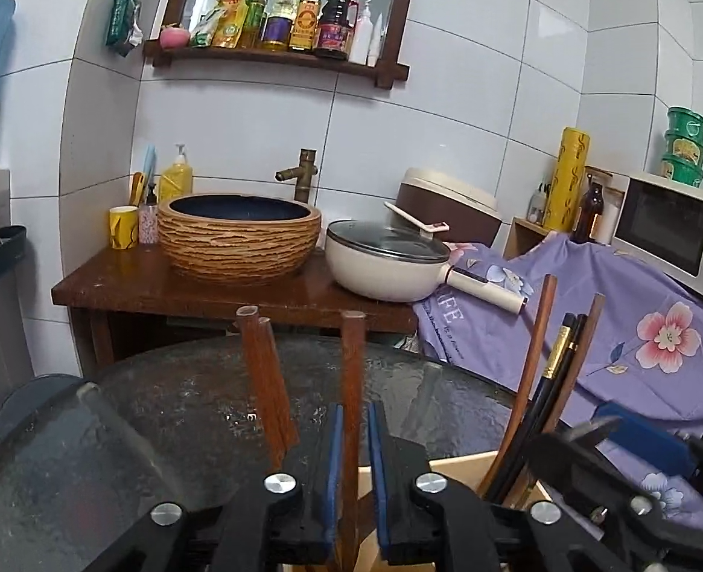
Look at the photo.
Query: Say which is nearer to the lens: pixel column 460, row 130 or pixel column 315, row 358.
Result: Pixel column 315, row 358, it seems.
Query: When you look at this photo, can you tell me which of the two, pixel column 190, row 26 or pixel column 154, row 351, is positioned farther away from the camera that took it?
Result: Pixel column 190, row 26 is the more distant one.
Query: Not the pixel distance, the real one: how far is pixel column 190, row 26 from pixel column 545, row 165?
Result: I'd say 128.1 cm.
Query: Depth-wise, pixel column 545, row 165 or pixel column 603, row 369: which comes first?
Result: Pixel column 603, row 369 sits closer.
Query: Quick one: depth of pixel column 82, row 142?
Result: 64.1 cm, roughly.
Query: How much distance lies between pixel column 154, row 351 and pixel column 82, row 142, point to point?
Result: Close to 56.7 cm.
